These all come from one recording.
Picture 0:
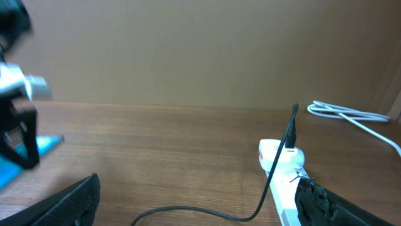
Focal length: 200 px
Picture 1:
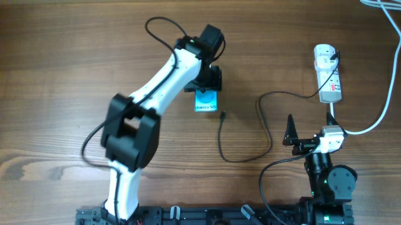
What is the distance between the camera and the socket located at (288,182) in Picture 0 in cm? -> 31.9 cm
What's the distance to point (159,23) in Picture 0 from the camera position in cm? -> 54.8 cm
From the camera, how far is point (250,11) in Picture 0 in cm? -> 52.5 cm
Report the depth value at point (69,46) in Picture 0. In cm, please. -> 58.7 cm
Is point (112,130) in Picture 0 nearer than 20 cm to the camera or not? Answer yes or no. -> No
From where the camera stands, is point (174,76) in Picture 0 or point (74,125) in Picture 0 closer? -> Point (74,125) in Picture 0
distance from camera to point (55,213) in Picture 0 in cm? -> 6.6 cm
